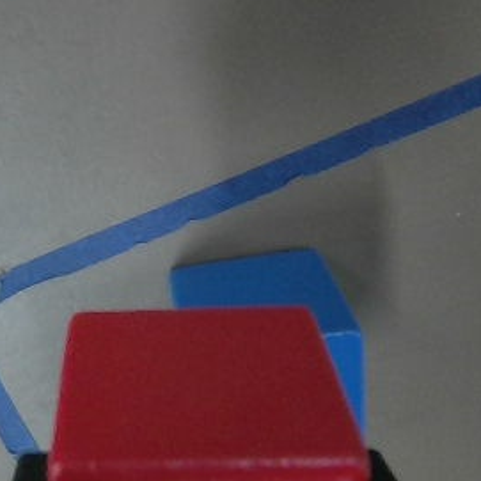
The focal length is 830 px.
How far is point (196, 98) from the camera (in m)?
0.244
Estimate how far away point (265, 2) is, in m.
0.234
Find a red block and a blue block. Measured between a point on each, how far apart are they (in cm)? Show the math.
Red block: pixel (210, 473), depth ≈ 12.4 cm
Blue block: pixel (293, 277), depth ≈ 25.2 cm
Offset across the image ≈ 4.1 cm
Depth offset = 25.2 - 12.4 = 12.8 cm
Straight-line distance = √(offset across the image² + depth offset²) = √(4.1² + 12.8²) = 13.4 cm
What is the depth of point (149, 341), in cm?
15.3
